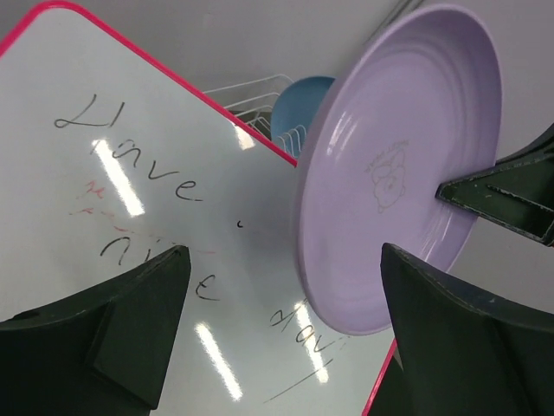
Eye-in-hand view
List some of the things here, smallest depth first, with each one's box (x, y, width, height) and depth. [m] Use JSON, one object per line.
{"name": "white whiteboard", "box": [0, 6, 393, 410], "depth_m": 0.255}
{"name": "blue plate", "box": [270, 75, 65, 82], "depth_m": 0.624}
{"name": "white dish rack", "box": [203, 75, 104, 84], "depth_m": 0.685}

